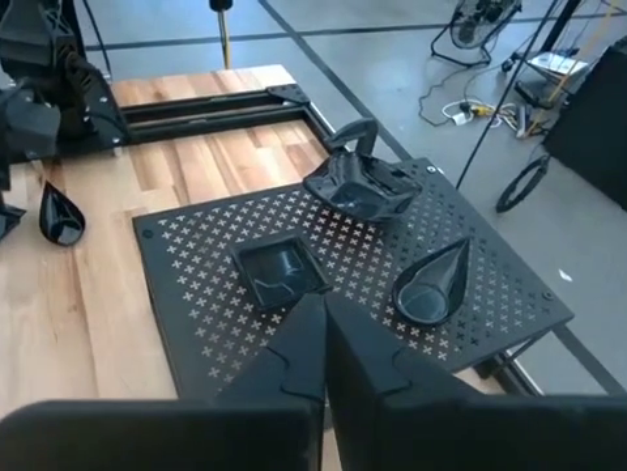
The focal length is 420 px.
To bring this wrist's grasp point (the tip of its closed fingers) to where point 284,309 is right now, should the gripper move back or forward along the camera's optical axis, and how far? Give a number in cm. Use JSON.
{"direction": "forward", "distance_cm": 21.2}

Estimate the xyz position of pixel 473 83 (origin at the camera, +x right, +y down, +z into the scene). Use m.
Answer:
(1.052, -1.007, 2.876)

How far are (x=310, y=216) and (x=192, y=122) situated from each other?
360 mm

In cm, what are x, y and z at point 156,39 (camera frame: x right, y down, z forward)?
(-97.6, -120.9, 255.6)

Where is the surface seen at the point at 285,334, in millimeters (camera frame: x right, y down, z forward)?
(-5, 18, 79)

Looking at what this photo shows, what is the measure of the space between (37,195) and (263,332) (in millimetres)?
404

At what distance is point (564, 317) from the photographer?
1.211 feet

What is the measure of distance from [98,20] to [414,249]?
2.996m

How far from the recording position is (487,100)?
2.741m

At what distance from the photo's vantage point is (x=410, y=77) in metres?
2.790

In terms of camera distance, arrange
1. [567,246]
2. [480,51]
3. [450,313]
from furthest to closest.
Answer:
[480,51] > [567,246] > [450,313]

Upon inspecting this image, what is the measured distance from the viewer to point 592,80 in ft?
7.125

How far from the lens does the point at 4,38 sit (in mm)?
456

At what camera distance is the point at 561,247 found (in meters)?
1.932

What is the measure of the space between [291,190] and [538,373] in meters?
1.416

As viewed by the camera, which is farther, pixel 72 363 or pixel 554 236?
pixel 554 236

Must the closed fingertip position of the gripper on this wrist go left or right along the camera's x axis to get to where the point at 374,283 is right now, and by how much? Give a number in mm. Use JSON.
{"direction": "right", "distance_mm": 47}

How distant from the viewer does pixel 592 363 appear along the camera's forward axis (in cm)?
154.9

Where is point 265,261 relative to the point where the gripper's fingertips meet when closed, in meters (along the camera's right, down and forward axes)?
(-0.041, 0.001, 0.225)

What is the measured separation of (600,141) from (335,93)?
1.394 m

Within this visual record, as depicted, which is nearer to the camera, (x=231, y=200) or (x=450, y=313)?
(x=450, y=313)

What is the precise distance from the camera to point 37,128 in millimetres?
416

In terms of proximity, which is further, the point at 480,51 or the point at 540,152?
the point at 480,51

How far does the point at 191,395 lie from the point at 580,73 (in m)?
3.128

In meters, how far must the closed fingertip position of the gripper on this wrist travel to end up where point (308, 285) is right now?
0.220

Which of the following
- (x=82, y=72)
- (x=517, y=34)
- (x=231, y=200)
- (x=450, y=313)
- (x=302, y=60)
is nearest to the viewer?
(x=450, y=313)

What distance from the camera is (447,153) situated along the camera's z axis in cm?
228.4
